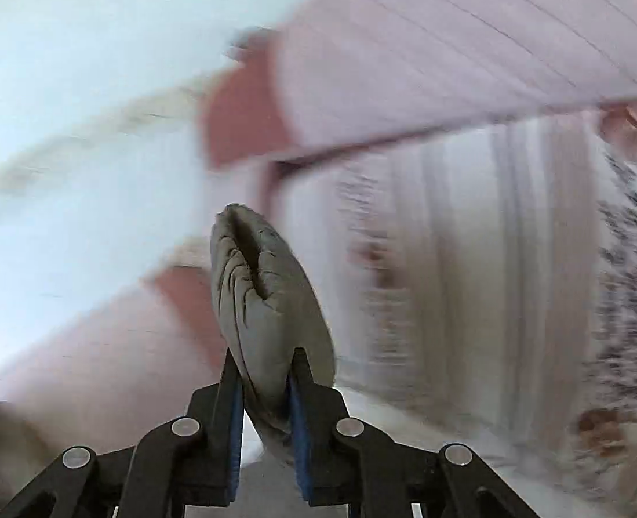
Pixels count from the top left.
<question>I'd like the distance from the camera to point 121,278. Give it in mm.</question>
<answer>726 mm</answer>
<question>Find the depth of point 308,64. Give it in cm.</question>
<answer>38 cm</answer>
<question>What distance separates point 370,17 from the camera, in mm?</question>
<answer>294 mm</answer>
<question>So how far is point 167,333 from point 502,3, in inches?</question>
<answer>24 in</answer>
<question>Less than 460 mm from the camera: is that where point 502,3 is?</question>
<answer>yes</answer>
